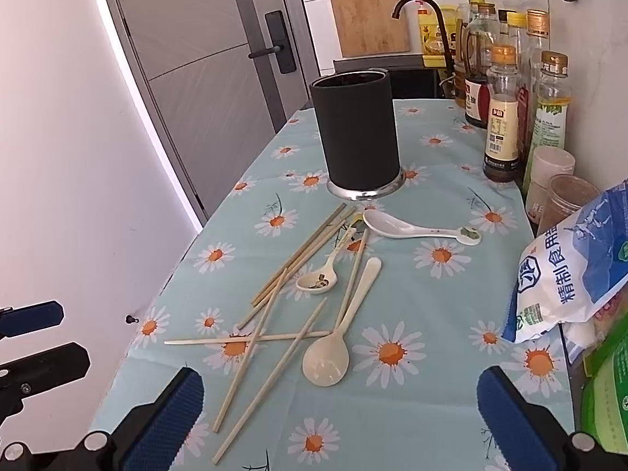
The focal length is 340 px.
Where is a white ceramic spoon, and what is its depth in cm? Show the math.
Pixel: (389, 227)
Endpoints: (363, 220), (480, 241)
Size in pixels = sqrt((480 - 363)^2 + (241 - 220)^2) = 119 px
Real size ≈ 13.9 cm
Depth = focal length * real size / size in pixels = 340 * 13.9 / 119 = 39.7 cm
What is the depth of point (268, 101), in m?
1.32
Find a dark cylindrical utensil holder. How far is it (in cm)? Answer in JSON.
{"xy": [353, 103], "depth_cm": 37.6}
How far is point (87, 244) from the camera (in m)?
1.21
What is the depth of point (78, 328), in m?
1.17
